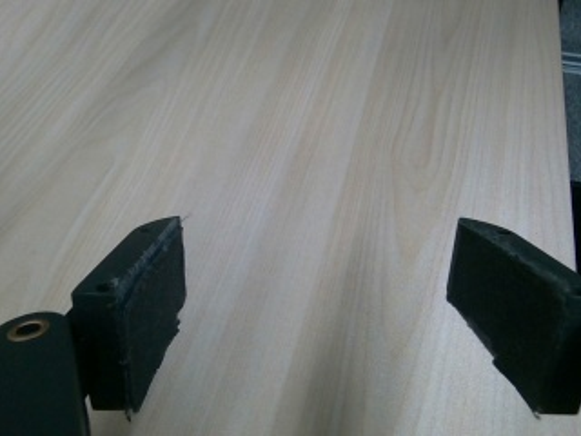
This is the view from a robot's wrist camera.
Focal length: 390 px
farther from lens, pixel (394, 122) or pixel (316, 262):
Pixel (394, 122)
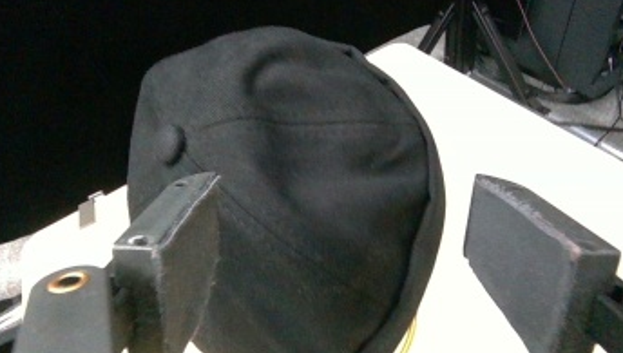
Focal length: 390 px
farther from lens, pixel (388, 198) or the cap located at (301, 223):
Pixel (388, 198)
